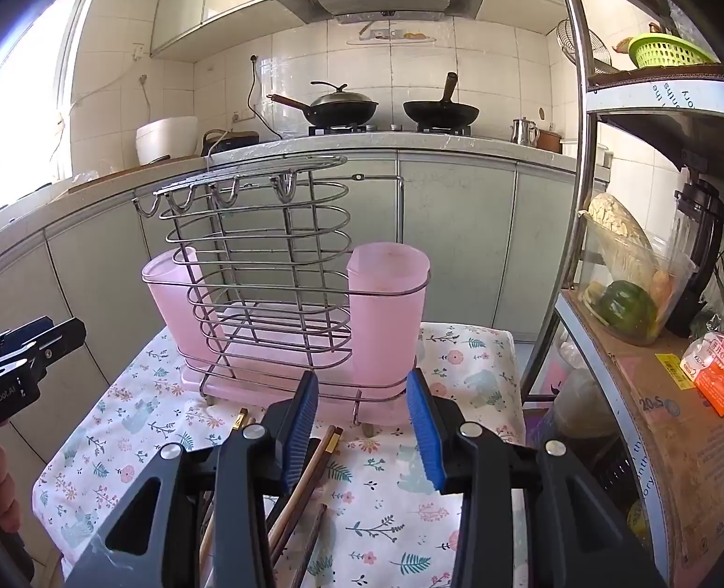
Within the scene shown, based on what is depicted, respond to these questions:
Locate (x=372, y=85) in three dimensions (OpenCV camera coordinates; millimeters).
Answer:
(48, -1056, 1174)

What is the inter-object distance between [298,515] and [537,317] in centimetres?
113.3

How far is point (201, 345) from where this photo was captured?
0.891ft

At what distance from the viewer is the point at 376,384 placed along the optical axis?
0.785 ft

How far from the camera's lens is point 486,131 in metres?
1.171

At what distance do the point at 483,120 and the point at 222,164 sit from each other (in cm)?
121.1

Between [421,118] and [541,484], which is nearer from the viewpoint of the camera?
[541,484]

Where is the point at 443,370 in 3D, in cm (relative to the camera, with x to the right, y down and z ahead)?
(9.8, 9.1, 32.6)

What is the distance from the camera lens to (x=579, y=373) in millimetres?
465

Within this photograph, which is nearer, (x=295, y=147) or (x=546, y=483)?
(x=546, y=483)

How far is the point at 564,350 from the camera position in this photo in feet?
2.248

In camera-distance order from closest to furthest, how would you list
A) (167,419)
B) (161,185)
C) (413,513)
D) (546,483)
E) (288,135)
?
1. (546,483)
2. (413,513)
3. (167,419)
4. (161,185)
5. (288,135)

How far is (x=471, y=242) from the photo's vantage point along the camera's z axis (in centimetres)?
92.8

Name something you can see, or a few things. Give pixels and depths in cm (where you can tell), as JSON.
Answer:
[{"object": "orange carton", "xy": [713, 375]}, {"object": "pink cup", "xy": [172, 301], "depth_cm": 23.6}, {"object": "wire utensil rack", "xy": [263, 249]}]

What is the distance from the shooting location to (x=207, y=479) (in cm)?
5.9

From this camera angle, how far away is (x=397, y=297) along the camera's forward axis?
0.186 metres

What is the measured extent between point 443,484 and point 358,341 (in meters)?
0.163

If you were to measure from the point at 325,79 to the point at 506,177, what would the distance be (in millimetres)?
1073
